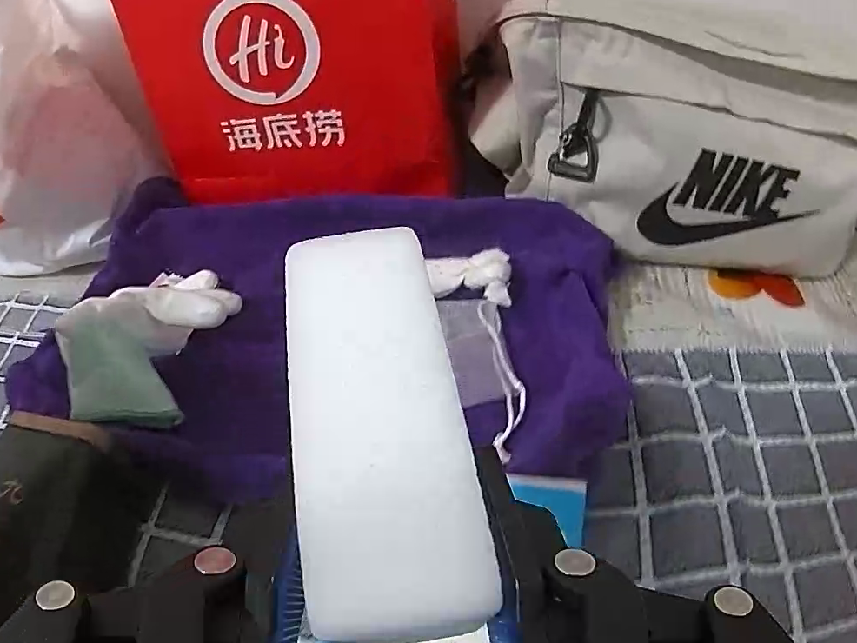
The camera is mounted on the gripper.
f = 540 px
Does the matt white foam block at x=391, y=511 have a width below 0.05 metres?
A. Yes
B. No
A.
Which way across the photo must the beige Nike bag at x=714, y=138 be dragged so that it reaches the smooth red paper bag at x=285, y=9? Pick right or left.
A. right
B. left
B.
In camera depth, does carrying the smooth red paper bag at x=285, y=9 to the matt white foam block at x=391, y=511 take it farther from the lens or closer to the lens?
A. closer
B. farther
A.
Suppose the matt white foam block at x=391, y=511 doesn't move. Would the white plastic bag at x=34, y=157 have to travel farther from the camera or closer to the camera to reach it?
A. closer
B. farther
A.
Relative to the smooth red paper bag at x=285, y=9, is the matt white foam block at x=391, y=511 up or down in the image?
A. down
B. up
A.
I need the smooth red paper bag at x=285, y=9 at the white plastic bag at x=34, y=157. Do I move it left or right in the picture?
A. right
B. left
B.
